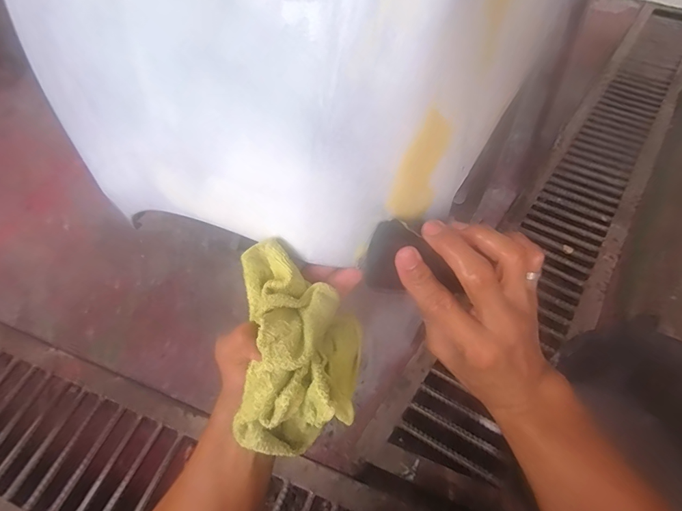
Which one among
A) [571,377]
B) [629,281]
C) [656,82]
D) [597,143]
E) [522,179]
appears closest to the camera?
[571,377]

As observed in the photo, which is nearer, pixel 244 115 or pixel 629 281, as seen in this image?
pixel 244 115

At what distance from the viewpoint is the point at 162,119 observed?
32.3 cm

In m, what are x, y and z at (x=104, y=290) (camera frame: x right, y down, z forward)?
(-0.606, 0.090, 1.047)

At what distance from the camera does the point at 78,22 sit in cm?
32.9

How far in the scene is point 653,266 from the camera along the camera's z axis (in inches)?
43.01

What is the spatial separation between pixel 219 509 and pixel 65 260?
106.4 cm

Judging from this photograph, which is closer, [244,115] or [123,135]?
[244,115]

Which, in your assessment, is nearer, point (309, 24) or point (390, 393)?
point (309, 24)

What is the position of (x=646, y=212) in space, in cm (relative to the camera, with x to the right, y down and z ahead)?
(92.3, -12.9, 123.2)

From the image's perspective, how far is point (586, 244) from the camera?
1167 mm

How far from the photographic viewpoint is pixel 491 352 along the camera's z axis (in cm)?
26.7

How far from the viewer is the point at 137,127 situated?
0.353m

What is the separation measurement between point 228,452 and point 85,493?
27.20 inches

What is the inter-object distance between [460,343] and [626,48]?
2.390 meters

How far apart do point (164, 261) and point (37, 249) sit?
0.394 metres

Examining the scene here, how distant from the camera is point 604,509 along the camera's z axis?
10.46 inches

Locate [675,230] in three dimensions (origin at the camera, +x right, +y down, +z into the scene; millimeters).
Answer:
(957, -71, 1168)

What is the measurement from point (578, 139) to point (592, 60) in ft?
1.941

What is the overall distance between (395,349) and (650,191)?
1032mm

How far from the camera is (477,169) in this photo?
0.813 metres

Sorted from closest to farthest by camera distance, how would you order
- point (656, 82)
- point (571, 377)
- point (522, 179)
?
point (571, 377), point (522, 179), point (656, 82)

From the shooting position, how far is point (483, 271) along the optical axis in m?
0.258
